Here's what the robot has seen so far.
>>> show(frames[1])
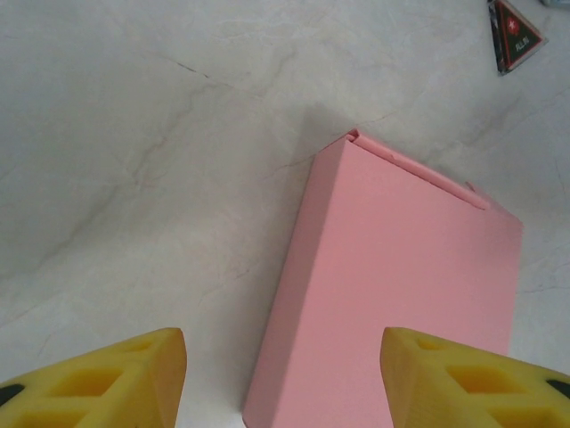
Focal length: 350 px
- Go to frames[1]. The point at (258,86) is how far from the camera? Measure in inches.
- 8.0 inches
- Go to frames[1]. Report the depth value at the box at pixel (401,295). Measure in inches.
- 7.0 inches
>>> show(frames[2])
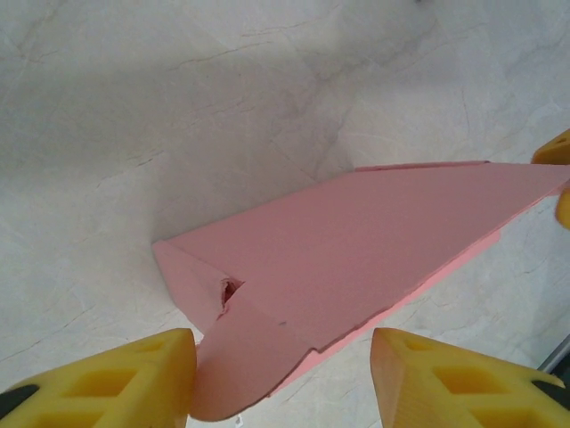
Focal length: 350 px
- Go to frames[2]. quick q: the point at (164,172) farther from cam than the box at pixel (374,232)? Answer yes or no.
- Yes
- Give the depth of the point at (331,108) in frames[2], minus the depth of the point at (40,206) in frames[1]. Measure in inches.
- 3.9 inches
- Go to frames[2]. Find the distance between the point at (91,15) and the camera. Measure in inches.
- 7.0 inches
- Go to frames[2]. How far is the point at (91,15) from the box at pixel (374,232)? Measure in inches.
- 7.0 inches
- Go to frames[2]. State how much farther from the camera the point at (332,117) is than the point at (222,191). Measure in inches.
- 1.6 inches
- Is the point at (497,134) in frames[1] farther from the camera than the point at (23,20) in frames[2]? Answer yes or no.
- Yes
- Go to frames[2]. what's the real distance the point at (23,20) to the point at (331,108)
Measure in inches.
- 7.2 inches
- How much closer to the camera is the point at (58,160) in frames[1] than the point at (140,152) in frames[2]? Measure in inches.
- 1.1 inches
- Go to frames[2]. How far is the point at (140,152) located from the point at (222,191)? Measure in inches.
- 2.0 inches
